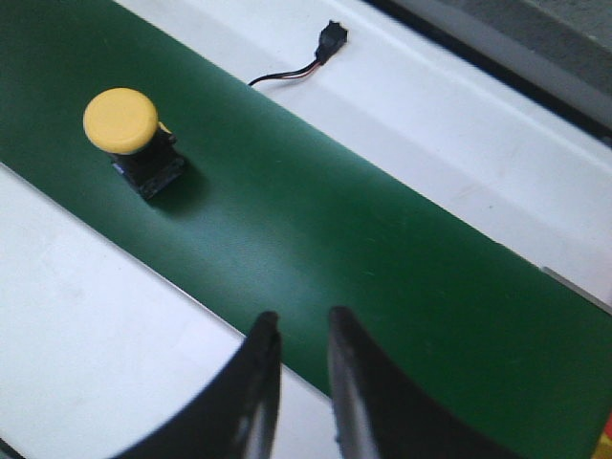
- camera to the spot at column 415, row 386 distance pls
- About 7.9 centimetres from the camera.
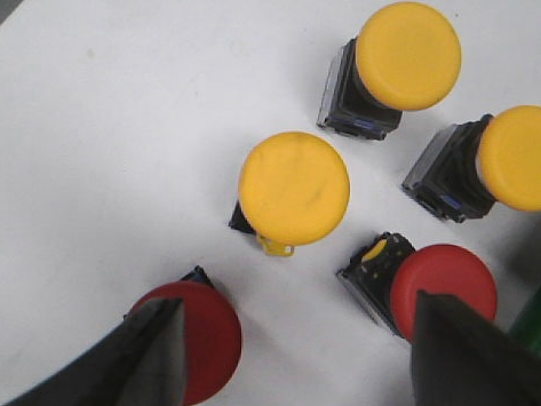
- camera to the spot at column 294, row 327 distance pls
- About 26.0 centimetres from the camera.
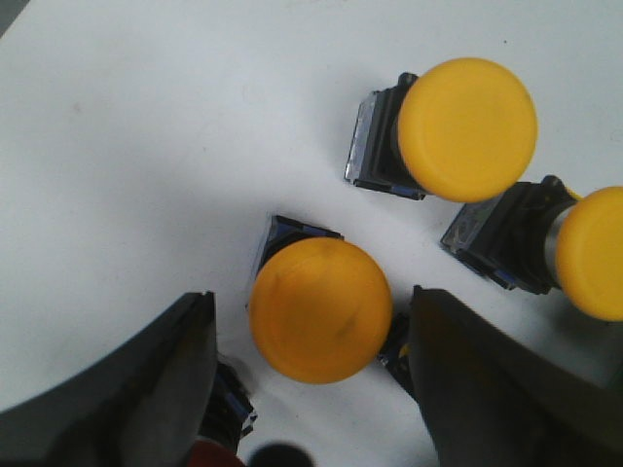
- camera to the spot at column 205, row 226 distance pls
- About 18.9 centimetres from the camera.
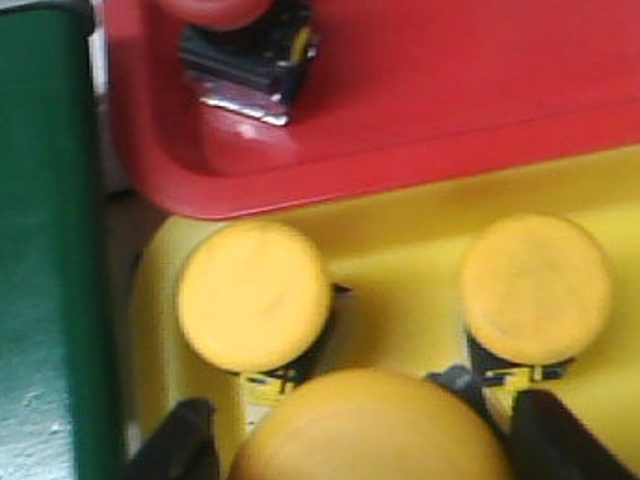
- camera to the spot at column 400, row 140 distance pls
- About 31.1 centimetres from the camera.
